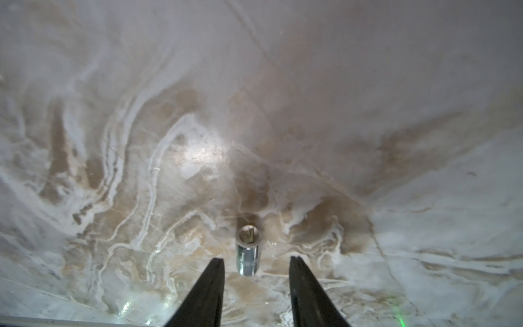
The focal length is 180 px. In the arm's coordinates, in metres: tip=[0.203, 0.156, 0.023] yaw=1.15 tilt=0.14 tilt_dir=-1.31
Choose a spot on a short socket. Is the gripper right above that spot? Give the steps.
Short socket: at (248, 235)
Where the gripper would land: (259, 262)
Offset right in the picture ≈ -0.006 m
Offset up in the picture ≈ 0.014 m
Picture right, in the arm's axes = (cos(yaw), sin(yaw)) = (cos(1.15), sin(1.15)) = (0.408, 0.913)
Picture up, in the arm's axes = (-sin(yaw), cos(yaw)) = (-0.913, 0.408)
Move = offset right · picture right + offset up · picture up = -0.006 · (0.408, 0.913) + 0.014 · (-0.913, 0.408) = (-0.015, 0.000) m
Target = tip + move = (0.203, 0.156) + (-0.015, 0.000) = (0.188, 0.156) m
Distance to move = √((-0.015)² + 0.000²) = 0.015 m
Lined up (within 0.02 m)? 0.015 < 0.02, so yes
